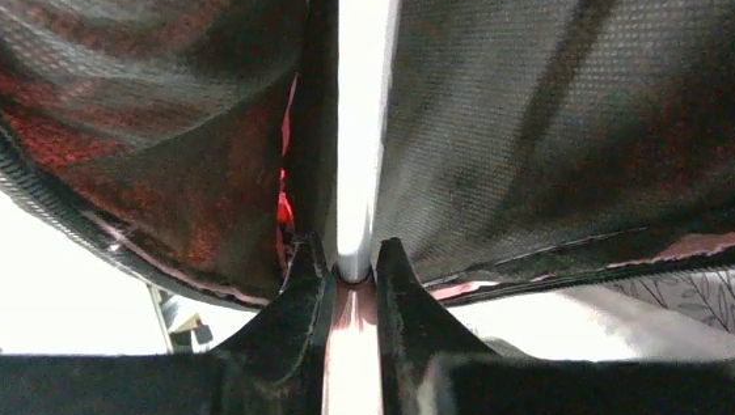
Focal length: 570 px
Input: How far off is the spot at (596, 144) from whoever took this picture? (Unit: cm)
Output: 14.0 cm
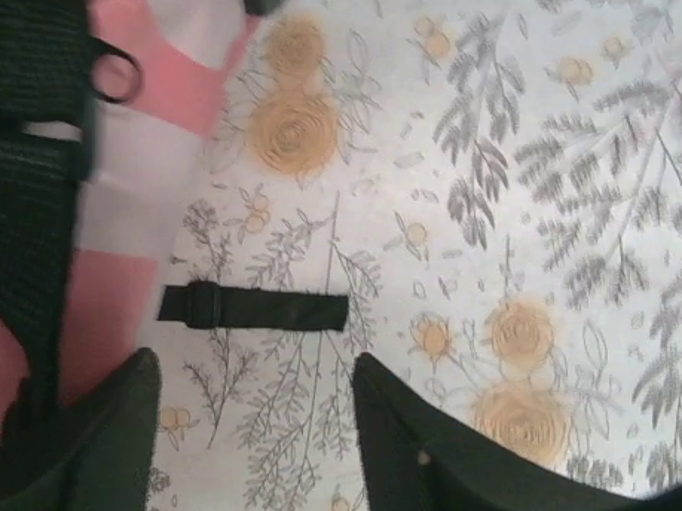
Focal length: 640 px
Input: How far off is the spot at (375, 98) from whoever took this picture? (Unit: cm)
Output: 31.1 cm
